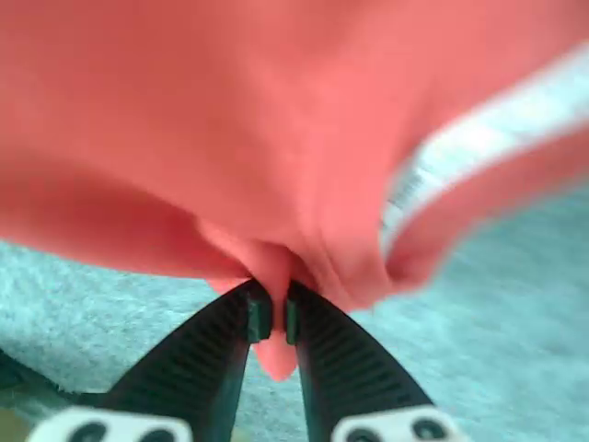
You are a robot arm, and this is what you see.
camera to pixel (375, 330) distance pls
158 mm

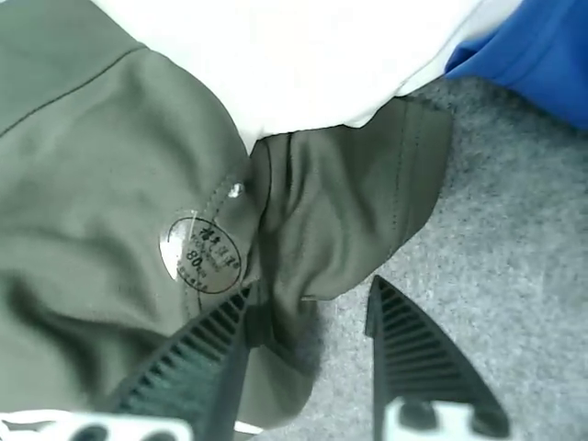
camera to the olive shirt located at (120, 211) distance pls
140 mm

